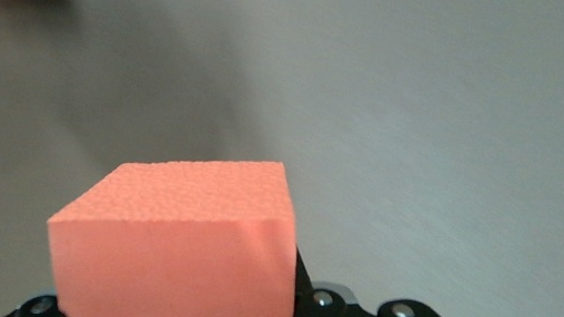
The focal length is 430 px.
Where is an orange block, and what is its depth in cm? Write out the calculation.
Position in the image: (174, 255)
Opposite edges: (52, 262), (294, 262)
Span in pixels = 294 − 52 = 242 px
True span ≈ 5.7 cm
Distance = focal length × true span / span in pixels = 430 × 5.7 / 242 = 10.1 cm
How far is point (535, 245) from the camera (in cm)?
21.7
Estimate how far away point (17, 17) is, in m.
0.243
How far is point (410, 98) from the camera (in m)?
0.221
